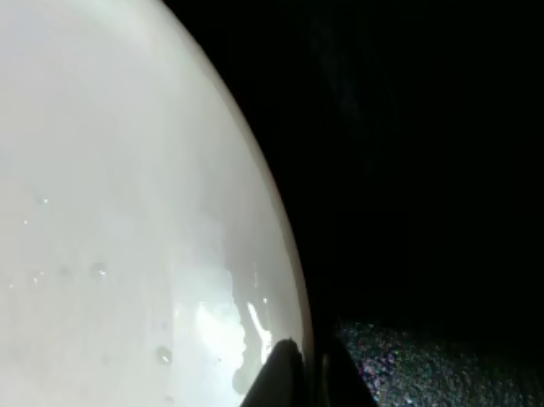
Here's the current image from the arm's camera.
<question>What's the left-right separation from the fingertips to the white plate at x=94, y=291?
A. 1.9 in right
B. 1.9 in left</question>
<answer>B</answer>
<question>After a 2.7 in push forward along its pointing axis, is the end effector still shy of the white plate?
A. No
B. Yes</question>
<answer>A</answer>
